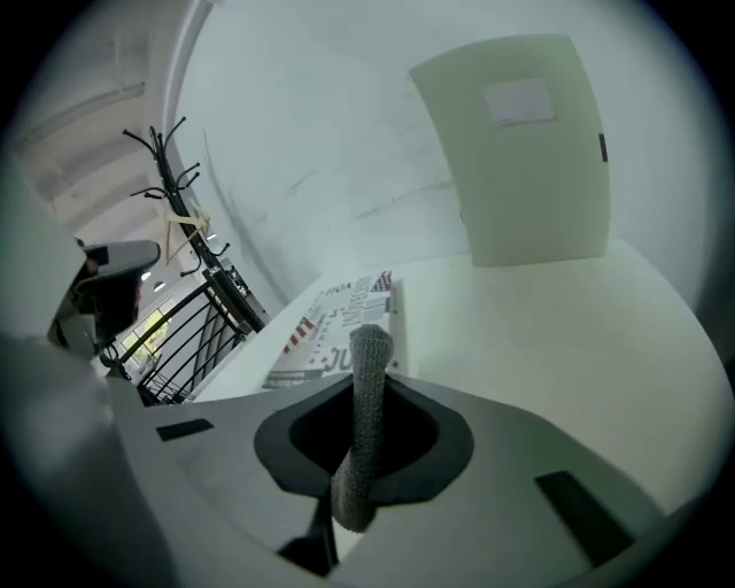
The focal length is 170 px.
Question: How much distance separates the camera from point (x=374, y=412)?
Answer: Around 0.082 m.

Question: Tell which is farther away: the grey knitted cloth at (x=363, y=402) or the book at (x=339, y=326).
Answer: Farther: the book

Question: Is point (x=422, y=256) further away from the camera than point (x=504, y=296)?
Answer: yes

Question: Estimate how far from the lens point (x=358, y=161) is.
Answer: Approximately 0.312 m.

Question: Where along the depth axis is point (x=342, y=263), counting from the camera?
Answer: Looks like 0.512 m.

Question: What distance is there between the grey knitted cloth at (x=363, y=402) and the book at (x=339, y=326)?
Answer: Estimated: 0.156 m.

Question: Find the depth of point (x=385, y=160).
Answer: Somewhere near 0.289 m.

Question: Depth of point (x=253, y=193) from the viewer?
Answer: Depth: 0.521 m.

